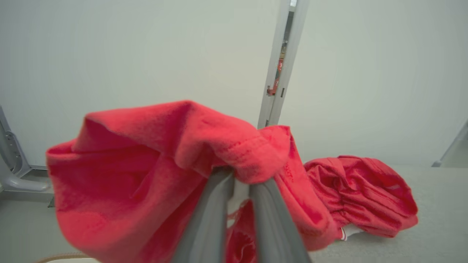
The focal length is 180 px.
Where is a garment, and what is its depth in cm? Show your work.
Pixel: (361, 189)
Edges: (355, 225), (367, 157)
Size in the image = √((367 - 355)² + (225 - 157)²) = 69 px
Actual size ≈ 11.4 cm
Depth = focal length · actual size / size in the image = 180 · 11.4 / 69 = 29.7 cm
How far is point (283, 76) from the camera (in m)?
0.648
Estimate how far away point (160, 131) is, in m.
0.091
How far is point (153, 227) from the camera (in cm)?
9.8
